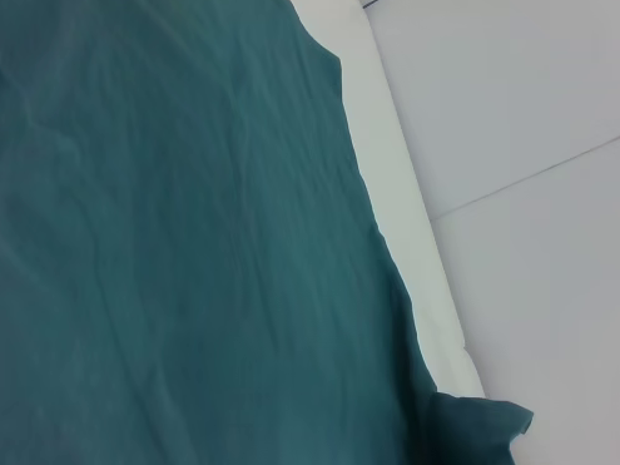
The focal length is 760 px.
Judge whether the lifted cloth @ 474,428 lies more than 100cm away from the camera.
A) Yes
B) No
B
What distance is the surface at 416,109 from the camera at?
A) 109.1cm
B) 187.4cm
A
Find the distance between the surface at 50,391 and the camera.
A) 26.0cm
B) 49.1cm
A
